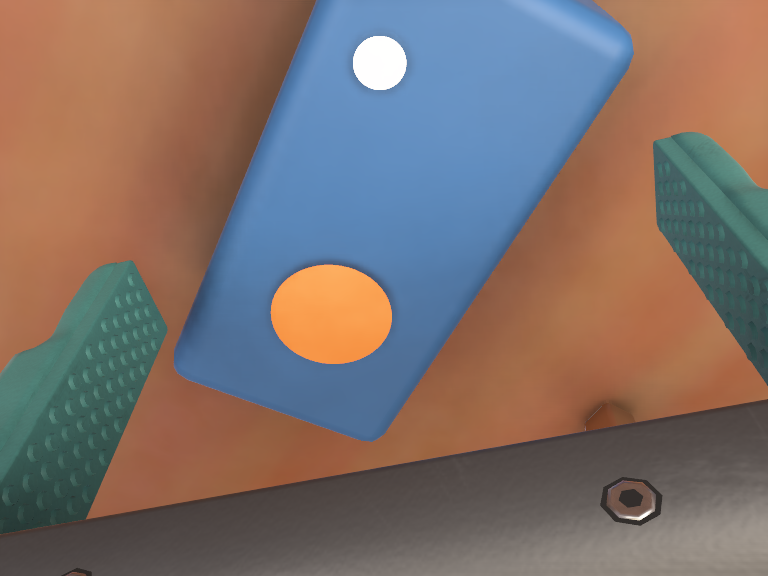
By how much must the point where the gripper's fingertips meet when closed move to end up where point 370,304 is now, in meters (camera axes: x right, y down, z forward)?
(-0.005, 0.014, 0.009)

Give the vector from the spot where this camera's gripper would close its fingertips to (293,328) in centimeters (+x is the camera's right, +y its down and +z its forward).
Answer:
(-2.3, 1.9, 1.3)

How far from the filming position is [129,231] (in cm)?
20.4

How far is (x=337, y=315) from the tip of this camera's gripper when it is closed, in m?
0.02

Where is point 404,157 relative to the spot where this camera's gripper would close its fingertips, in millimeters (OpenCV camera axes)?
(3, -17, -9)

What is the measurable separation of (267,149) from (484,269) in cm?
5.4

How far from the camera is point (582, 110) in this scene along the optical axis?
138 mm

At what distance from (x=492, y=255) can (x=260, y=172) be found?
0.175ft

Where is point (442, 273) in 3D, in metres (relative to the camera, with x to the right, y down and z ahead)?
(0.013, -0.003, 0.159)

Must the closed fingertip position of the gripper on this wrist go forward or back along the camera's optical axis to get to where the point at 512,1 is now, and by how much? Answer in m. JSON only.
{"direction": "back", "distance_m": 0.025}

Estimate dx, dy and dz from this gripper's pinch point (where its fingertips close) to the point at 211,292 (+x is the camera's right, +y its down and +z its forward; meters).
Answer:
(-0.041, 0.011, 0.010)

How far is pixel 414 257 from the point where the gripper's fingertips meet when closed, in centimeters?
0.7

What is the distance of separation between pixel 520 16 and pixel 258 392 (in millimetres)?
107

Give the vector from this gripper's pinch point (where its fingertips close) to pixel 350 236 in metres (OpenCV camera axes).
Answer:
(-0.009, -0.001, 0.001)

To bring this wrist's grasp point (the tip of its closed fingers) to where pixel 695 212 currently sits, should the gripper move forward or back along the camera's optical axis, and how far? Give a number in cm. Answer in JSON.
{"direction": "back", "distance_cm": 3.2}

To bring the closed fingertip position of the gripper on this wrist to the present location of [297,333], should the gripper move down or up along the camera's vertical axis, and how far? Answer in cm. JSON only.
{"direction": "down", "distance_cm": 2.1}

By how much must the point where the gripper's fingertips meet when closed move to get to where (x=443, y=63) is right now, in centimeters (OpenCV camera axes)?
(1.0, -3.2, -1.9)

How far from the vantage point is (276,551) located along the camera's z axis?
0.06 m

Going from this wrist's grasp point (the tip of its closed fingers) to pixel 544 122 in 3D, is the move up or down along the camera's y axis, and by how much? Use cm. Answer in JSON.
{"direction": "up", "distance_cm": 2.3}

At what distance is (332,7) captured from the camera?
5.07 inches
